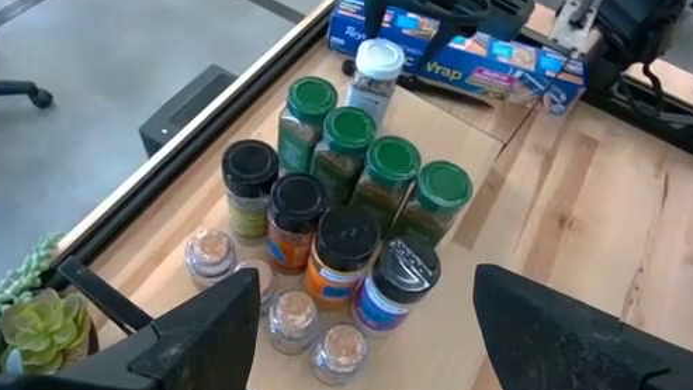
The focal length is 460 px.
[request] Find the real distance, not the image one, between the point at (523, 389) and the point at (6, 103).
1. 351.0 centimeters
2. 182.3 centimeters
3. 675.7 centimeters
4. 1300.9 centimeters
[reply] 2
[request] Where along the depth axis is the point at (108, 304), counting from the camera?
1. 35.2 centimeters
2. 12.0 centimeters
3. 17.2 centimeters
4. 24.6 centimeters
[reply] 4
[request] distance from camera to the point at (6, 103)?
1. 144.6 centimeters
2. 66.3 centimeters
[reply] 1
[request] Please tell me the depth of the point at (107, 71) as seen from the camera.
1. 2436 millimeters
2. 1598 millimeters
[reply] 2
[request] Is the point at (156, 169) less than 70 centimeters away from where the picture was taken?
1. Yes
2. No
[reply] 1
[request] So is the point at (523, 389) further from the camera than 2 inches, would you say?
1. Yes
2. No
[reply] 1
